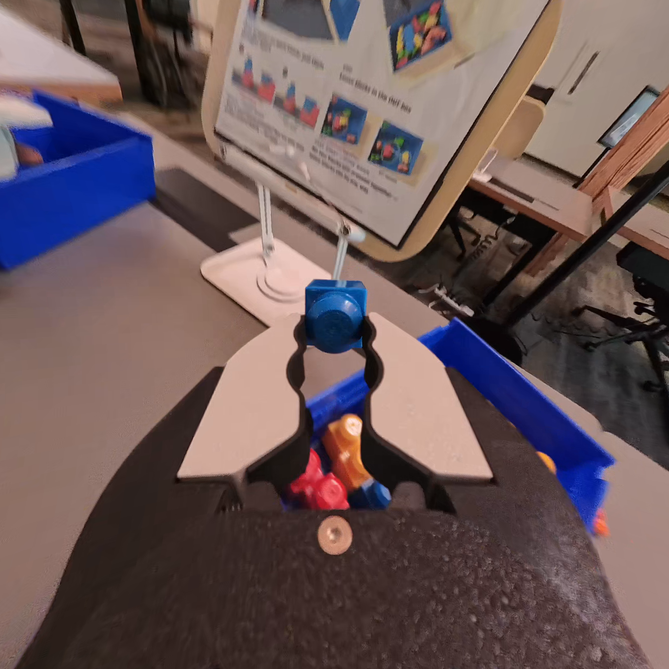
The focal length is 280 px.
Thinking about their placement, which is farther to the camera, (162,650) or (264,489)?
(264,489)

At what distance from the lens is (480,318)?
5.264ft

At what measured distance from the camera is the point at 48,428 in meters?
0.264

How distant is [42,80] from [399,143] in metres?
0.807

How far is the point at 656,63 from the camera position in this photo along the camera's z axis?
4084 millimetres

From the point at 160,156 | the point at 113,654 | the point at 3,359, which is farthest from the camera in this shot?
the point at 160,156

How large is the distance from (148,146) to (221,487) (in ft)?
1.947

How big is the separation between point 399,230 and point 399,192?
3.4cm

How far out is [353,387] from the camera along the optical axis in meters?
0.277

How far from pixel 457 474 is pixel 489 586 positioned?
21 millimetres

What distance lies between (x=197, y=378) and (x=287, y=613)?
32.8cm

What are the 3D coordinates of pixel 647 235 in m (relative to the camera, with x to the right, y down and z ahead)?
(1.203, -0.379, 1.091)

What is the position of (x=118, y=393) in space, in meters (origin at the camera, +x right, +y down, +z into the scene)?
(-0.227, 0.062, 0.299)

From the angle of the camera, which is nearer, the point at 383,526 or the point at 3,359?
the point at 383,526

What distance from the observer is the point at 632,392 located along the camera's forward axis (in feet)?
5.538

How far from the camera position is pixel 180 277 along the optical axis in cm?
42.3

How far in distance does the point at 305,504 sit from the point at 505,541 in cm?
24.9

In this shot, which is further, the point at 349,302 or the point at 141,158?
the point at 141,158

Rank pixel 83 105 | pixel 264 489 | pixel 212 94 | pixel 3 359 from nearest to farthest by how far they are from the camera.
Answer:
pixel 264 489
pixel 3 359
pixel 212 94
pixel 83 105

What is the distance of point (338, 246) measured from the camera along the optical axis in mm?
365

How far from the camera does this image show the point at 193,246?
472mm

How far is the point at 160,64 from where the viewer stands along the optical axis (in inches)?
95.54

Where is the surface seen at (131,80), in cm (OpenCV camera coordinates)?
(-198.1, -248.0, 279.0)
